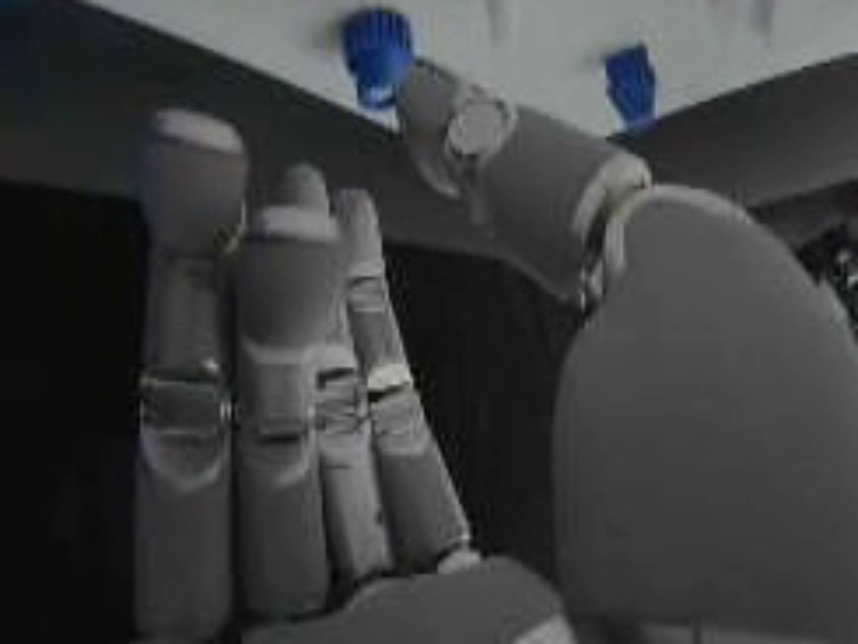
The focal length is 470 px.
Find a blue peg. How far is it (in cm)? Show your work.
Position in the image: (379, 50)
Endpoints: (343, 64), (416, 52)
Size in pixels = √((416 − 343)² + (64 − 52)²) = 74 px
Physical size ≈ 2.2 cm
Distance = focal length × physical size / size in pixels = 470 × 2.2 / 74 = 14.0 cm
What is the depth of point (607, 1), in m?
0.147
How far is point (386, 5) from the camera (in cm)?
13.2
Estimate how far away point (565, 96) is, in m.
0.211
